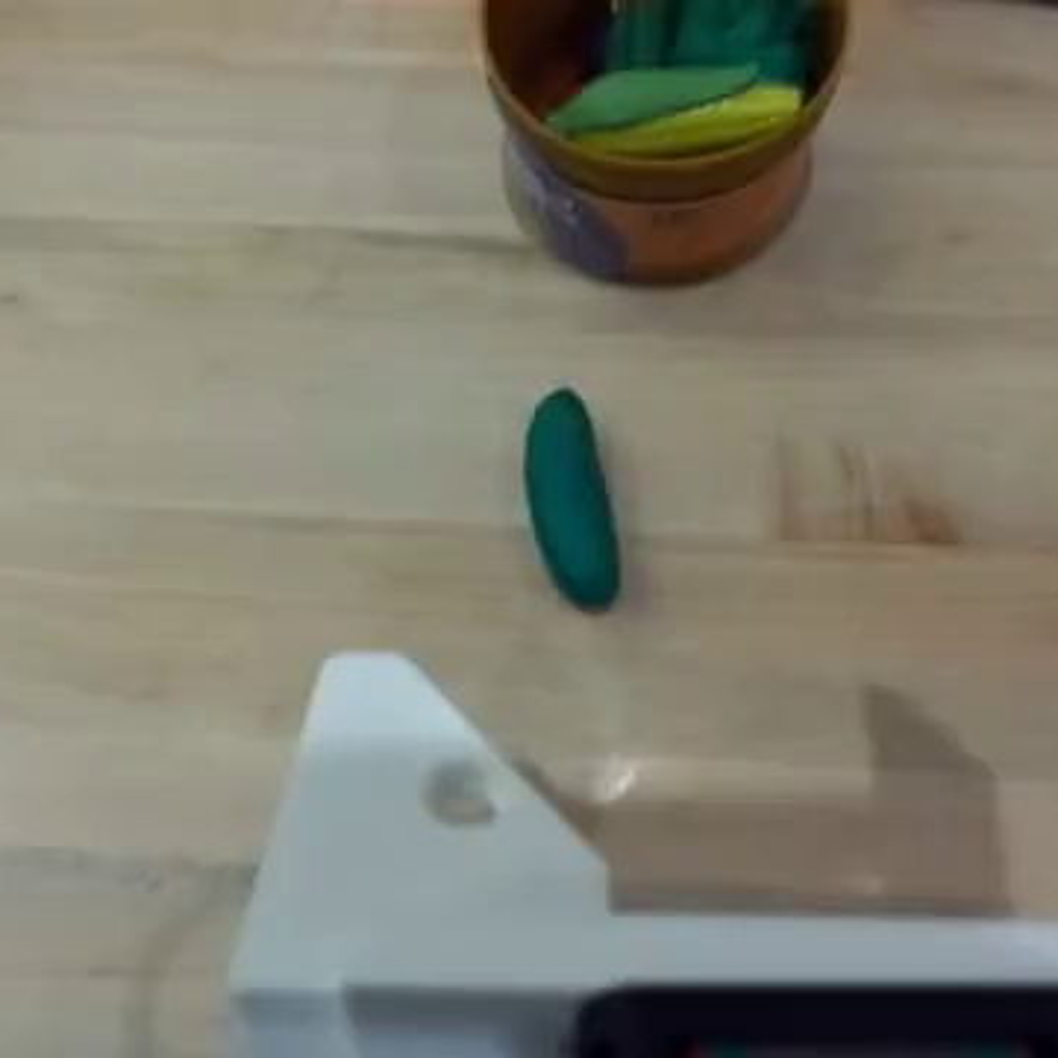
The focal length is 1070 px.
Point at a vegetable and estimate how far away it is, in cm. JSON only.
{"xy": [571, 501], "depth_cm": 41.1}
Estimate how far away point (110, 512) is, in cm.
44.6
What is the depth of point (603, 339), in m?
0.466
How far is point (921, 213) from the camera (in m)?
0.482
